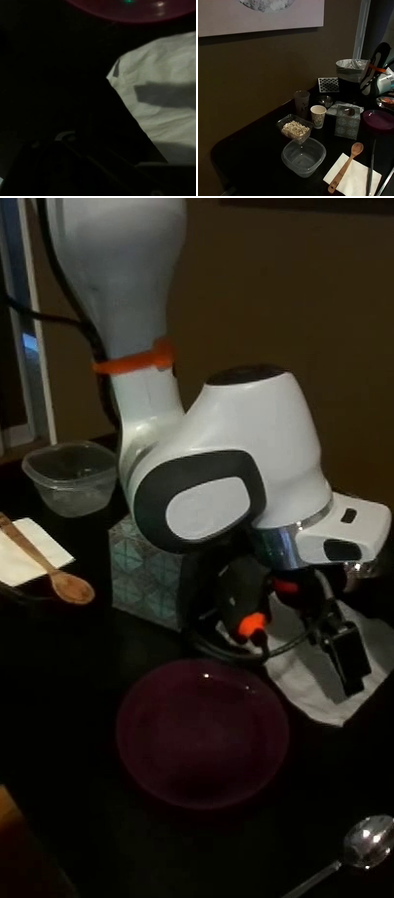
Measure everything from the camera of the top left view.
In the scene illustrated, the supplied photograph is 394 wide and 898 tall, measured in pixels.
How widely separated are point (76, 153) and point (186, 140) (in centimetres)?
18.3

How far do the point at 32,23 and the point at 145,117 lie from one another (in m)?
0.154

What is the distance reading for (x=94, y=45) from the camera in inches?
7.39

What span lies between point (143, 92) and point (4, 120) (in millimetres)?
205

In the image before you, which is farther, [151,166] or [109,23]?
[109,23]

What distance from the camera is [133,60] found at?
0.187 metres

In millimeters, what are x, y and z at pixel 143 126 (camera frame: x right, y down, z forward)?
(57, 36, 244)

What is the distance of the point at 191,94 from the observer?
0.641ft

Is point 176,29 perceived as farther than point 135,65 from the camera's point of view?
No

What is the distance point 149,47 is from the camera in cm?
17.6

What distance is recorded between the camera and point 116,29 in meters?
0.174

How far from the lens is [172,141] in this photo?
9.79 inches

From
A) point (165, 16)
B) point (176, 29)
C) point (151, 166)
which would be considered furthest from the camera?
point (176, 29)

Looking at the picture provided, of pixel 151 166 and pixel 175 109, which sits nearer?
pixel 151 166

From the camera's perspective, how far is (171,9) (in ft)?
0.448

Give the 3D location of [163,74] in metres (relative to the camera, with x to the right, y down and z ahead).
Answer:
(0.062, -0.022, 0.189)

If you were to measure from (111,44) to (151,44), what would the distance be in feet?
0.120

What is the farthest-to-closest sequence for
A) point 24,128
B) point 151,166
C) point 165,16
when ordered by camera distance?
point 24,128 → point 165,16 → point 151,166

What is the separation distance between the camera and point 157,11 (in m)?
0.140

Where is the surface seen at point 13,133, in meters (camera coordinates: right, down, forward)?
(-0.129, 0.054, 0.310)

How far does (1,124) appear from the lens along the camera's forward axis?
11.84 inches

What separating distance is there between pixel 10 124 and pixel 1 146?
0.247ft

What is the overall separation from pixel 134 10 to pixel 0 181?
92.51 inches
